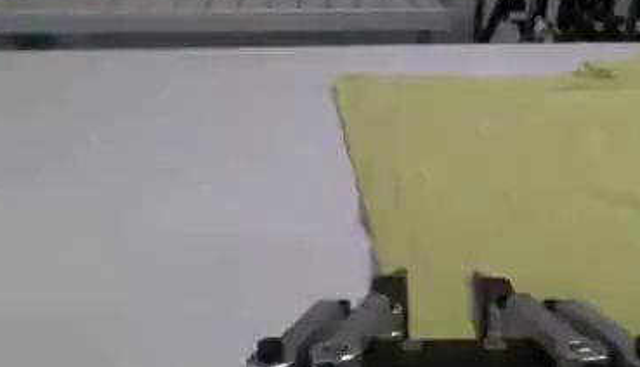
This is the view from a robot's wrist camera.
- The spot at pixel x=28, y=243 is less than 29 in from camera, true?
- yes
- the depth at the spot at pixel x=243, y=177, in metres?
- 0.427 m
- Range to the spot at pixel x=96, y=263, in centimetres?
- 34.6 cm
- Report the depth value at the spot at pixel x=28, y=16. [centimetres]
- 107.4 cm
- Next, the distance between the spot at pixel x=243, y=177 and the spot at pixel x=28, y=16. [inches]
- 33.1 in
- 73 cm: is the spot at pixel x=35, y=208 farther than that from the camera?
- no
